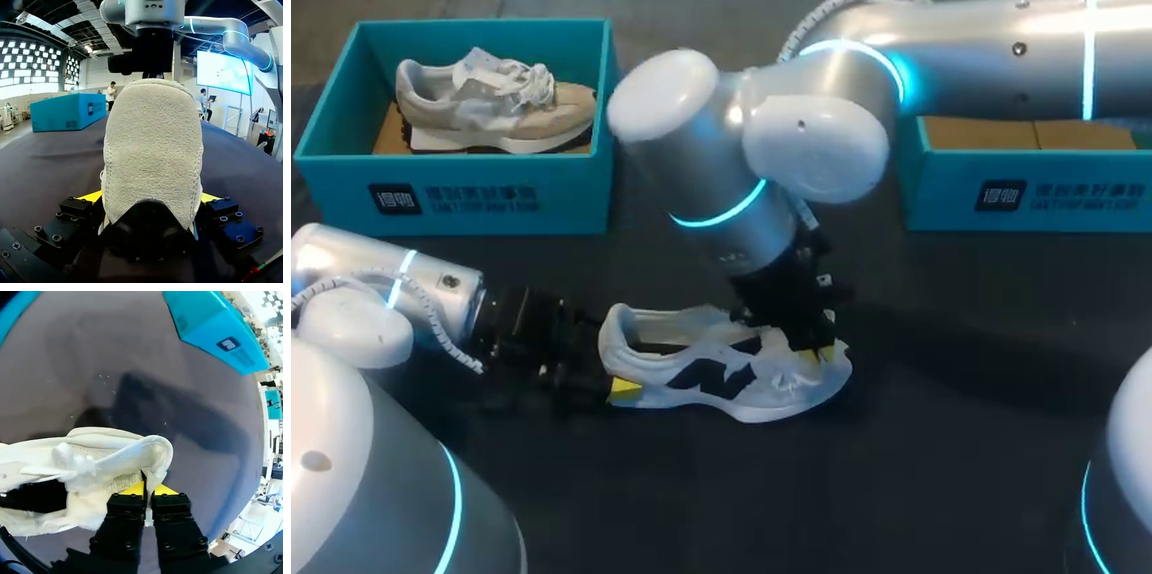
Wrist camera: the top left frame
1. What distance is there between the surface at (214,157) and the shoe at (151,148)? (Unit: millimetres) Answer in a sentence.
The distance of the surface at (214,157) from the shoe at (151,148) is about 234 mm.
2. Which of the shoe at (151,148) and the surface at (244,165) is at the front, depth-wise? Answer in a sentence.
Between the shoe at (151,148) and the surface at (244,165), the one more in the foreground is the shoe at (151,148).
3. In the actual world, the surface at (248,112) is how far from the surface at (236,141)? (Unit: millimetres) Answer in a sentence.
The actual distance between the surface at (248,112) and the surface at (236,141) is close to 3151 mm.
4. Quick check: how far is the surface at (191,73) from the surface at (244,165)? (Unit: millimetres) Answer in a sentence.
A straight line from the surface at (191,73) to the surface at (244,165) would be 5909 mm long.
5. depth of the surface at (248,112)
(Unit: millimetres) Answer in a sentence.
By my estimate, the surface at (248,112) is 2257 mm from the camera.
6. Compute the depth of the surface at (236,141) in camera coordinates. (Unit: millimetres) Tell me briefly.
The scene depth at the surface at (236,141) is 365 mm.
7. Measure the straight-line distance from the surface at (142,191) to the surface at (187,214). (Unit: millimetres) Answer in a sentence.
The surface at (142,191) and the surface at (187,214) are 35 mm apart.
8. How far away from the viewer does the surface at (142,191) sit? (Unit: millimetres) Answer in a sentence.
The distance from the camera to the surface at (142,191) comes out to 72 mm.
